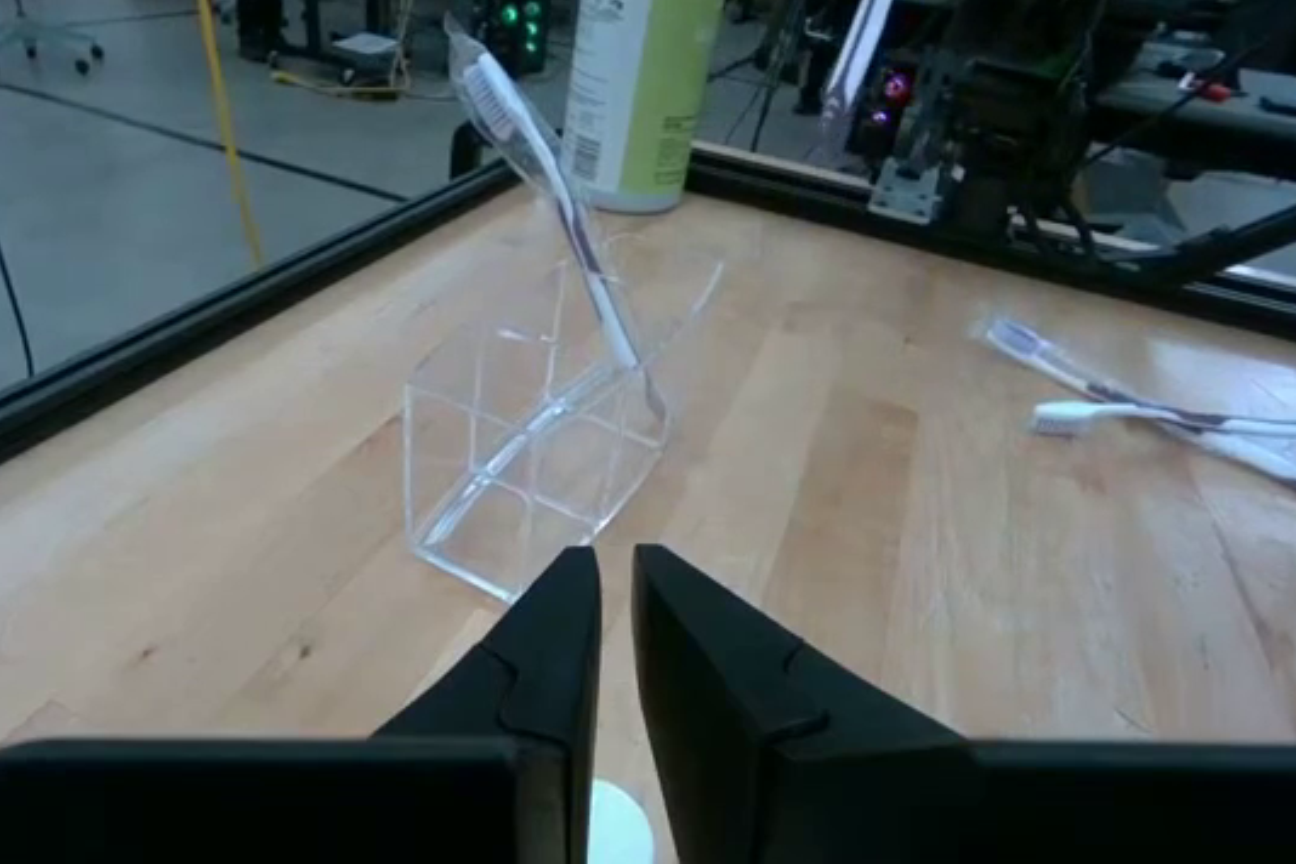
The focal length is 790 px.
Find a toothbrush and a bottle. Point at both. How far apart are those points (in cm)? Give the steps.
Toothbrush: pixel (1069, 416), depth ≈ 43.6 cm
Bottle: pixel (641, 27), depth ≈ 56.9 cm
Offset in the image plane ≈ 36.2 cm
Depth offset = 56.9 - 43.6 = 13.3 cm
Distance = sqrt(offset in the image plane^2 + depth offset^2) = sqrt(36.2^2 + 13.3^2) = 38.6 cm
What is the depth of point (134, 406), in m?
0.363
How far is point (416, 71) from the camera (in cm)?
466.4
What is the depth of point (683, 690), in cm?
8.0
